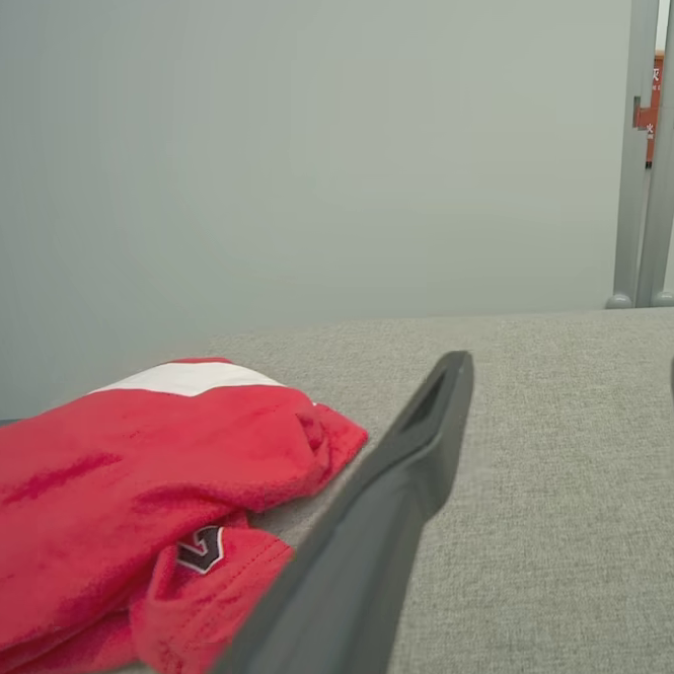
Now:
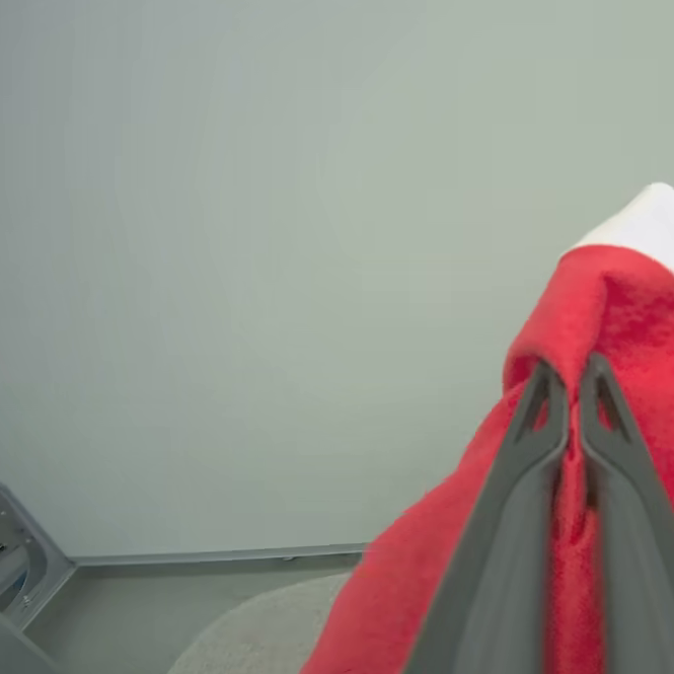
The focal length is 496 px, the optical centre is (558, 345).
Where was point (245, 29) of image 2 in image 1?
out of view
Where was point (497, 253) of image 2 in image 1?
[397, 107]
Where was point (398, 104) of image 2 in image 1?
out of view
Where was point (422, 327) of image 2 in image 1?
[333, 178]
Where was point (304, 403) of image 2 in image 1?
[226, 255]
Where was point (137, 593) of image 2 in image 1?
hidden
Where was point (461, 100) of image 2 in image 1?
out of view
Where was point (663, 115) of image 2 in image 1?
out of view
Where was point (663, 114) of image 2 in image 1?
out of view
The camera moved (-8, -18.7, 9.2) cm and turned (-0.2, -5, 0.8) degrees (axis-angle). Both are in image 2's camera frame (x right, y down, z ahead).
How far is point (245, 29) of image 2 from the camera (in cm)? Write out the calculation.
Match in image 1: out of view, so can't triangulate
Estimated depth ≈ 39.0 cm
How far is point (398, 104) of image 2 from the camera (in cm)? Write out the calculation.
Match in image 1: out of view, so can't triangulate
Estimated depth ≈ 42.3 cm
